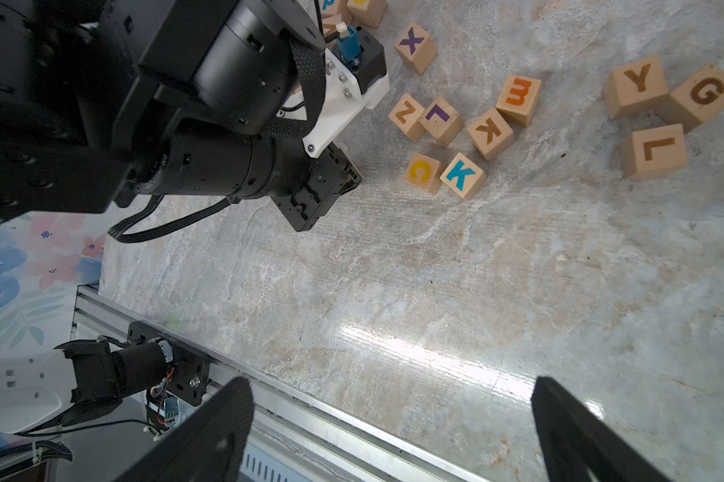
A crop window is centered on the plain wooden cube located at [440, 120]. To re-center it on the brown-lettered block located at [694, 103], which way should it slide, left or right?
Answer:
right
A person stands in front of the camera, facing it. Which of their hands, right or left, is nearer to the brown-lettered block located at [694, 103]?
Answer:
left
